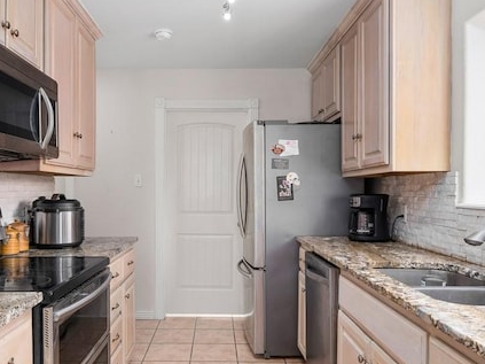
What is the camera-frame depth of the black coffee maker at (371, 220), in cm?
236.3
